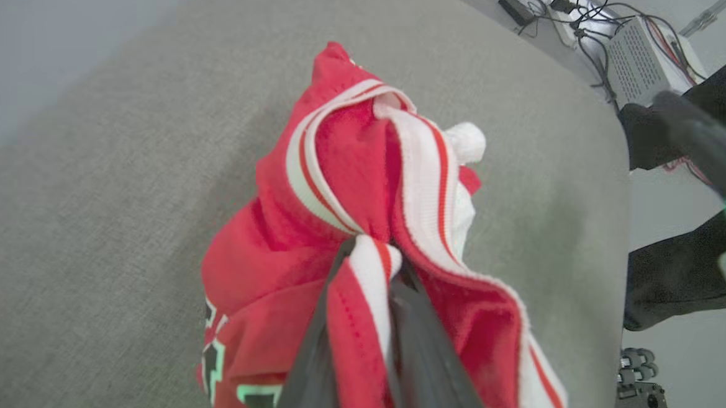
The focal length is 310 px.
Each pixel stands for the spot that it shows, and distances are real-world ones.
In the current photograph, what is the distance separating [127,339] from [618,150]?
54.8 centimetres

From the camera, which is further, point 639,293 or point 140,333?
point 639,293

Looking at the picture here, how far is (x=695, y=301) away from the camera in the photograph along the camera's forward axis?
1.490 ft

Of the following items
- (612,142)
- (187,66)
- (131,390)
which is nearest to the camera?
(131,390)

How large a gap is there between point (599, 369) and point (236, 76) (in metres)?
0.407

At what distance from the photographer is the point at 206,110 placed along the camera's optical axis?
0.243 meters

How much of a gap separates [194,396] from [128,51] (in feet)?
0.866

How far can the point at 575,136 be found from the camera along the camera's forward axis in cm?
38.1

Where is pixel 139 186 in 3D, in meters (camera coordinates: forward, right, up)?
(0.204, -0.148, 0.011)

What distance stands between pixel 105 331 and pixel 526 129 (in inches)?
16.37

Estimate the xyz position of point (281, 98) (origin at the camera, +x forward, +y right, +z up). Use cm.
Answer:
(26.8, -7.1, 9.2)

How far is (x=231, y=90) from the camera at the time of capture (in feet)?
0.848

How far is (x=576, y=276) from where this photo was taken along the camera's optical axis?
0.293 meters

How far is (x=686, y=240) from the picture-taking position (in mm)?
477

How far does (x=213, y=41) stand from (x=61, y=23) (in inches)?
6.57

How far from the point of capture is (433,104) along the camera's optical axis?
12.68 inches

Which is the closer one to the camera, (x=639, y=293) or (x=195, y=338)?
(x=195, y=338)

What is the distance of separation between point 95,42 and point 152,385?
1.227 ft

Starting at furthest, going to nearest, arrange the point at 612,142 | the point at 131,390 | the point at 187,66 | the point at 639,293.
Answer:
the point at 639,293 > the point at 612,142 > the point at 187,66 > the point at 131,390

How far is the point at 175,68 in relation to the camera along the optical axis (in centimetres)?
25.4

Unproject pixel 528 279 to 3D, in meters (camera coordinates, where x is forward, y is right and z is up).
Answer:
(0.273, 0.151, -0.070)

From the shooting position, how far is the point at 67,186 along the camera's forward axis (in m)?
0.194

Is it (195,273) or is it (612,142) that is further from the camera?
(612,142)
